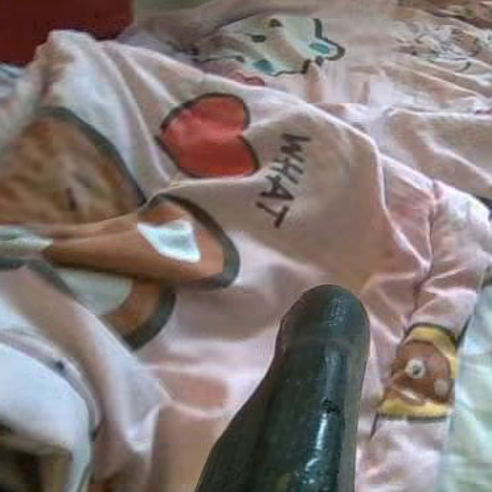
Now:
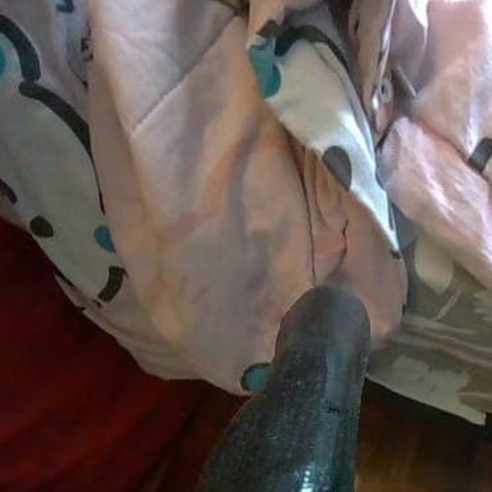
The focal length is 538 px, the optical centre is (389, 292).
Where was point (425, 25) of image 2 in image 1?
[148, 457]
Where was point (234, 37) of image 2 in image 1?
out of view
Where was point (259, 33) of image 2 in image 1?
out of view
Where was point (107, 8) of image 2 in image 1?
out of view
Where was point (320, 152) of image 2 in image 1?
out of view
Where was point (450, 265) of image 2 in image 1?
out of view
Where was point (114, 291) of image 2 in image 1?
out of view
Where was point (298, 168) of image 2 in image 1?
out of view
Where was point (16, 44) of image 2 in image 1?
out of view
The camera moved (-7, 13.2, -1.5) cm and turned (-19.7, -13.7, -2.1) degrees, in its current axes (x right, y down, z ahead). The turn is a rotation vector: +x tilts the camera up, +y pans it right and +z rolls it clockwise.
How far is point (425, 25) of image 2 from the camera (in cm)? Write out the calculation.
Same point in image 1: (148, 457)
Lens distortion: small
Without the rotation = (148, 457) rotated by (19.7, 13.7, 2.1) degrees = (295, 256)
Shift in y = 256 - 25 = 231 px
Pixels from centre = 256 - 292 = -36 px
Depth = (focal length × move down - pixels from centre × move ahead) / shift = (538 × 13.2 - (-36) × (-1.5)) / 231 = (7101.6 - 54) / 231 = 7047.6 / 231 = 30.5 cm
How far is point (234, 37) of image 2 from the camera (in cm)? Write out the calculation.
Same point in image 1: out of view, so can't triangulate
Depth by eye ≈ 29.2 cm
